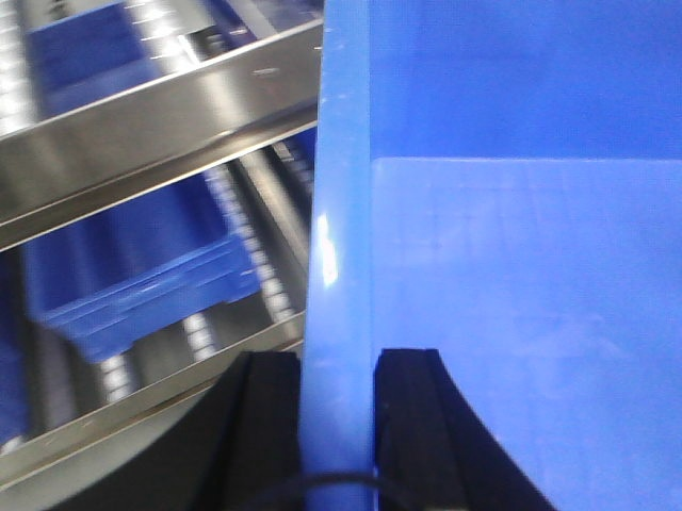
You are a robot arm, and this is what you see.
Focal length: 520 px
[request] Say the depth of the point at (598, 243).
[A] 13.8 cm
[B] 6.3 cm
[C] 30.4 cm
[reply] C
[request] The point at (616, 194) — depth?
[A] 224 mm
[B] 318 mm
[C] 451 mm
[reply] B
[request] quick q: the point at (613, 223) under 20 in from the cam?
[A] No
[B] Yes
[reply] B
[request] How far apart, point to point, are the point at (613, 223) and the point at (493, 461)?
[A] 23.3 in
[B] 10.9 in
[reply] B
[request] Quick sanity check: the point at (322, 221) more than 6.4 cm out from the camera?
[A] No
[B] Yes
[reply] B
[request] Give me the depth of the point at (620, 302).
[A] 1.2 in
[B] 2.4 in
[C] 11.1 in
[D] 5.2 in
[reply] C
